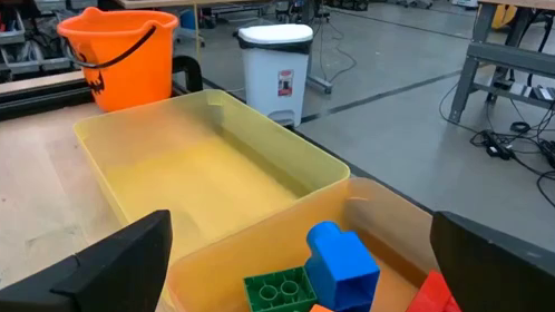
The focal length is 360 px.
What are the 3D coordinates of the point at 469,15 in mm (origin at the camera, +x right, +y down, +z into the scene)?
(2772, -2030, 5248)

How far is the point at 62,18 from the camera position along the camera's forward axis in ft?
6.074

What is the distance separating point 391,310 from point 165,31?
1.481ft

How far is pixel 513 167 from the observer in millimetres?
2034

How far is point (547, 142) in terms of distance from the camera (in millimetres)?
2197

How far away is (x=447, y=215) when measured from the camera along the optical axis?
0.100 m

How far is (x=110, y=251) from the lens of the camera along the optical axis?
0.249 feet

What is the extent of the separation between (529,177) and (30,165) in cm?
225.3

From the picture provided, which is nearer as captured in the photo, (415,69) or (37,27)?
(37,27)

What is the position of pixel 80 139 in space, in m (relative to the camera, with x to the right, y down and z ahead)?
(-0.216, -0.018, 0.390)

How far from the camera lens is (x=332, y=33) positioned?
4687mm

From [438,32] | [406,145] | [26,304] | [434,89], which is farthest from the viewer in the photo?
[438,32]

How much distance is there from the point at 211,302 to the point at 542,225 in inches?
72.84

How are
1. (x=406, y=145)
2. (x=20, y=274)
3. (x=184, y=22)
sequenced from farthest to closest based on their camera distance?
1. (x=184, y=22)
2. (x=406, y=145)
3. (x=20, y=274)

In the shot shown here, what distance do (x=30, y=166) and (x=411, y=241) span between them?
1.442 ft

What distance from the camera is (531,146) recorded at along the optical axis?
222.9 centimetres

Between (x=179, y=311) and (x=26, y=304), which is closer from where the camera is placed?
(x=26, y=304)

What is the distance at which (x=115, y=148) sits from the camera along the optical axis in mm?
422

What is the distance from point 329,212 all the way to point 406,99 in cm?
278.7

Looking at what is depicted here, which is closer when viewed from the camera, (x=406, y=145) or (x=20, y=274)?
(x=20, y=274)

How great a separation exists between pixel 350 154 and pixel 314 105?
73.7 cm

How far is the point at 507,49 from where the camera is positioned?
2.135 m

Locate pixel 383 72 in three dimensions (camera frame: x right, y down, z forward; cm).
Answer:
(100.4, -78.2, 343.0)
